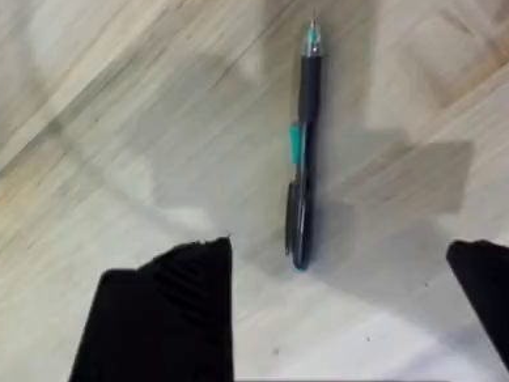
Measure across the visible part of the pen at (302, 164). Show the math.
True size: about 14.0 cm
Endpoints: (297, 267), (310, 23)
Apparent size = sqrt((310 - 297)^2 + (267 - 23)^2) = 244 px
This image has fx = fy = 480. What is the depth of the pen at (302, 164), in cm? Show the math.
Depth = focal length * true size / apparent size = 480 * 14.0 / 244 = 27.5 cm
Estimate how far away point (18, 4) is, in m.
0.252
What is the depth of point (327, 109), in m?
0.267
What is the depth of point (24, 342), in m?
0.343
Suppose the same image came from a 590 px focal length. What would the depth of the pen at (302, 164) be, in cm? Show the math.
Depth = focal length * true size / apparent size = 590 * 14.0 / 244 = 33.9 cm
